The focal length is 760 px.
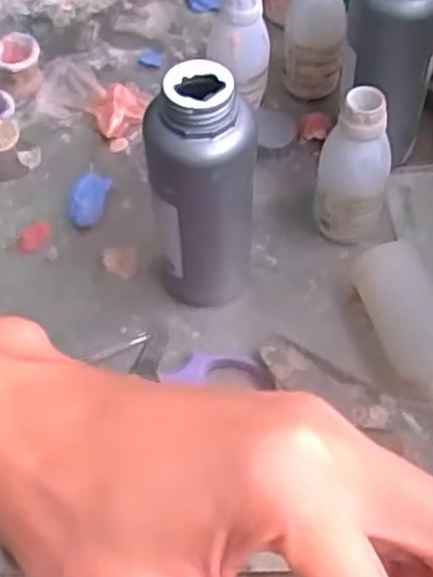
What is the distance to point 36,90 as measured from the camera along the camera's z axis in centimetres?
68.4

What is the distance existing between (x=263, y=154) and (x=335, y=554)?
479 mm

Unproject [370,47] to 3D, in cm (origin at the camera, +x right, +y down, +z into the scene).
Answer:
(10.9, -17.2, 52.1)

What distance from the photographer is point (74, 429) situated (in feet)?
0.627

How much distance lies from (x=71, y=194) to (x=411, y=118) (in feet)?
0.900

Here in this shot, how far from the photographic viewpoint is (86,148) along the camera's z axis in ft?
2.107

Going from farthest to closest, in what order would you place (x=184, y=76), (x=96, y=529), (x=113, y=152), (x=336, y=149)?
(x=113, y=152)
(x=336, y=149)
(x=184, y=76)
(x=96, y=529)

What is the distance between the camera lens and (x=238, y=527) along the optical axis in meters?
0.172

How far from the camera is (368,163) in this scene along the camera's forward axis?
1.680 feet

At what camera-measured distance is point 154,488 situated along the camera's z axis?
0.562ft

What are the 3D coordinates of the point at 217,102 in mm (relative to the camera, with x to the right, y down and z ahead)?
(0, -103, 411)

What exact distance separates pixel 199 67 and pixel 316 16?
0.230 m

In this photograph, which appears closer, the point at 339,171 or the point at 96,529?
the point at 96,529

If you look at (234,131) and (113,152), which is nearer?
(234,131)

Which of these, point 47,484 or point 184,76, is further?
point 184,76

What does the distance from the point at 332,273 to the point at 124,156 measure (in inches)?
7.96

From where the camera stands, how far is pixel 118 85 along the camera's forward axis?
65.4cm

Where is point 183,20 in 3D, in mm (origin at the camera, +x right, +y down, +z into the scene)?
(-34, -271, 748)

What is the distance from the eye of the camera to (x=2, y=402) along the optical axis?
0.659ft

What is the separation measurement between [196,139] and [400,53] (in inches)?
7.27

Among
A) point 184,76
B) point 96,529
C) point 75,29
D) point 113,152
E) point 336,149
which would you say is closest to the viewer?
point 96,529

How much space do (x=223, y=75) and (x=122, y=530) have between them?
29.5 centimetres

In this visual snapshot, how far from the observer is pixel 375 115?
1.583ft
